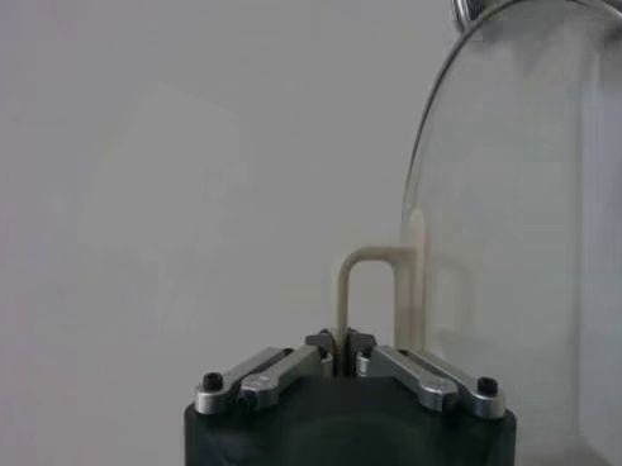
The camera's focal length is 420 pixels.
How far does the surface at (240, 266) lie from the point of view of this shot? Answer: Approximately 23.4 inches.
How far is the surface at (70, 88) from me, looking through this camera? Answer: I'd say 23.7 inches.
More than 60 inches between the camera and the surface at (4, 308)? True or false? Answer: False
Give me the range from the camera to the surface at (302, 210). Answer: Looks like 22.9 inches.
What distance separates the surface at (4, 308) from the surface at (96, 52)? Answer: About 15.9 inches apart.
